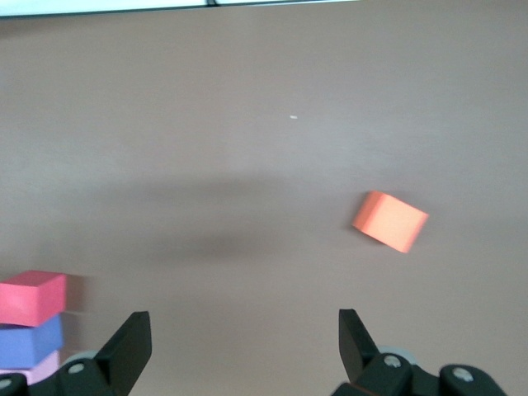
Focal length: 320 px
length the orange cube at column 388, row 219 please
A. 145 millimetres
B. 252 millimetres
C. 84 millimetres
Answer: C
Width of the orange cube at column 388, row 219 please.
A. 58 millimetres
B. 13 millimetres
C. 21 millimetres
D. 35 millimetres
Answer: A
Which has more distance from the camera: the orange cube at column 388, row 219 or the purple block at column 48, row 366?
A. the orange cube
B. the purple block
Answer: B
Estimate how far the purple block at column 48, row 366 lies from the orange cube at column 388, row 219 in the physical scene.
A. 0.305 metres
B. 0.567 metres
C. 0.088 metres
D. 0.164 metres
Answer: B
